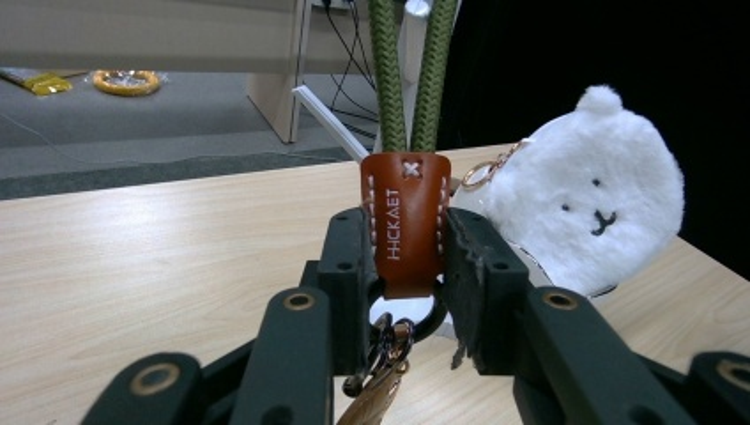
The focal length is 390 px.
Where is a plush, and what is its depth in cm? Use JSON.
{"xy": [582, 199], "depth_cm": 26.2}
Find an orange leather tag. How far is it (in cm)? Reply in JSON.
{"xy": [404, 176], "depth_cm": 8.7}
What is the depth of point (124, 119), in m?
1.62
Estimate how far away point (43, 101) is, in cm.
158.7
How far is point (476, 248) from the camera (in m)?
0.08
